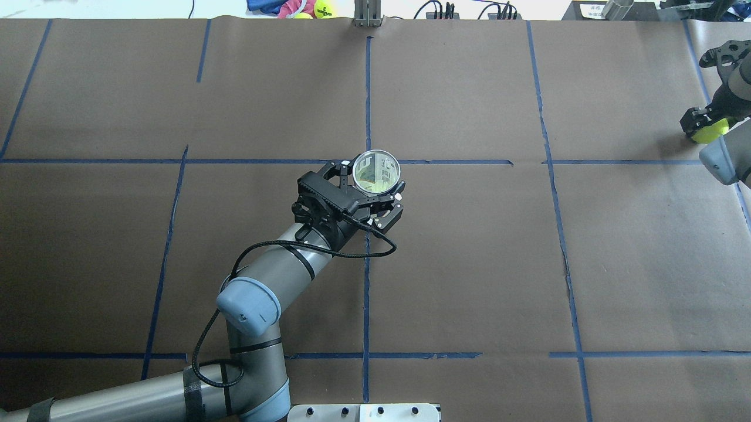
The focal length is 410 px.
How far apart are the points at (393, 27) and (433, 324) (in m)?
0.724
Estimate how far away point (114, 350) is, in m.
0.752
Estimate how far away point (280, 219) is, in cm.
85.1
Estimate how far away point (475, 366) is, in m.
0.751
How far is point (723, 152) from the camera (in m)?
0.662
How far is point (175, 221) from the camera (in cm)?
84.6
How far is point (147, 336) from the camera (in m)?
0.762
